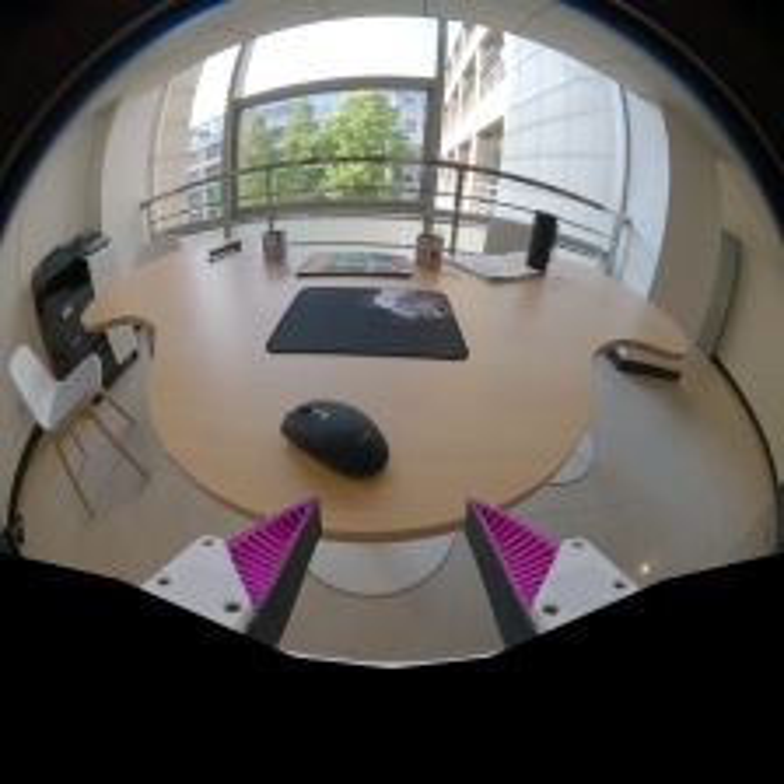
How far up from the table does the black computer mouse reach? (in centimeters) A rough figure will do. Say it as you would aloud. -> Four centimetres.
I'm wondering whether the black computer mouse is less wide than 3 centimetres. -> Nope.
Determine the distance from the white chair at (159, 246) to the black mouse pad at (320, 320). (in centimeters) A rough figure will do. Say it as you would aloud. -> One hundred sixty-five centimetres.
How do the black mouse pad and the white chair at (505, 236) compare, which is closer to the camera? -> The black mouse pad.
